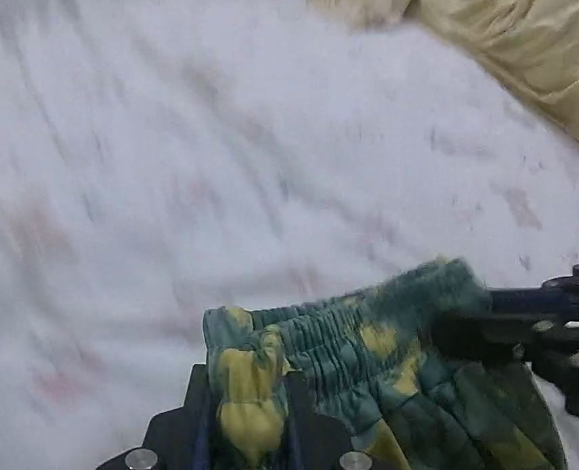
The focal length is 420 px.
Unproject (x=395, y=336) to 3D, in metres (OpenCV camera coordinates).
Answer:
(0.041, 0.038, 0.153)

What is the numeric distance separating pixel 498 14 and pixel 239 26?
0.415 m

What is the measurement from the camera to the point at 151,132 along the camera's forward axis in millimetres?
346

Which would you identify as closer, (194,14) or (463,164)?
(463,164)

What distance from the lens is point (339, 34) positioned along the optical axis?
0.560 metres

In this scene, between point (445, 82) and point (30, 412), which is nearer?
point (30, 412)

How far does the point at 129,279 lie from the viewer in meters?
0.254

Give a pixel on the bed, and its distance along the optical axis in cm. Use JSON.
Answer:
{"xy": [109, 181], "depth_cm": 30.1}

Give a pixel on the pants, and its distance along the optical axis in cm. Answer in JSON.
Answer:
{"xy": [353, 384], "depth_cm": 13.9}

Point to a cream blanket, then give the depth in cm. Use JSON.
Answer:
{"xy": [515, 11], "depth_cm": 52.0}

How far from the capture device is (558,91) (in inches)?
20.16

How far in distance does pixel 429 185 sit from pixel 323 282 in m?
0.152

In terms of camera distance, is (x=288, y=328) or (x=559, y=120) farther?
(x=559, y=120)

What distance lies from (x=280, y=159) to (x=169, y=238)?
0.398 feet

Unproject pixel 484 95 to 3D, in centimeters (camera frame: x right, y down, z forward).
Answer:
(28.0, -20.2, 52.7)

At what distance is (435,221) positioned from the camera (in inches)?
13.29

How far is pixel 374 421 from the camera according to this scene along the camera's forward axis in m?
0.136

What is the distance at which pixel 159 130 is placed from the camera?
0.350 metres

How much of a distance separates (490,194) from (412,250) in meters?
0.133

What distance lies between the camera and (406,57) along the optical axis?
547 mm
